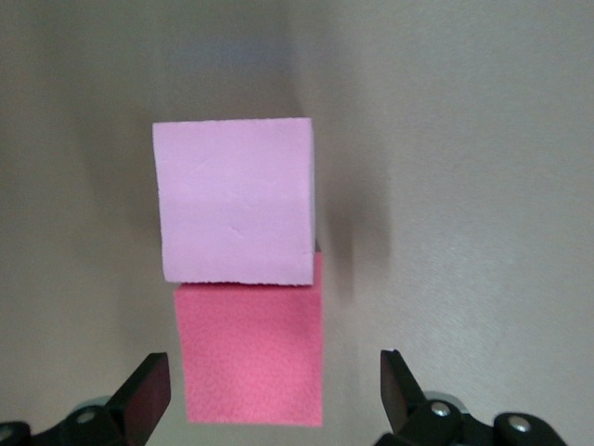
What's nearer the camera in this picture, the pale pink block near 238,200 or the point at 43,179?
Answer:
The pale pink block near 238,200.
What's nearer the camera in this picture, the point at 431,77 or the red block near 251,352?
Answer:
The red block near 251,352.
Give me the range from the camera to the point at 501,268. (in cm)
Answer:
Roughly 19 cm.
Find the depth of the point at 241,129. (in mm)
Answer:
Roughly 135 mm.
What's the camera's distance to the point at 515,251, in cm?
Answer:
Roughly 18 cm.
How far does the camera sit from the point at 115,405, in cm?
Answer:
Roughly 11 cm.
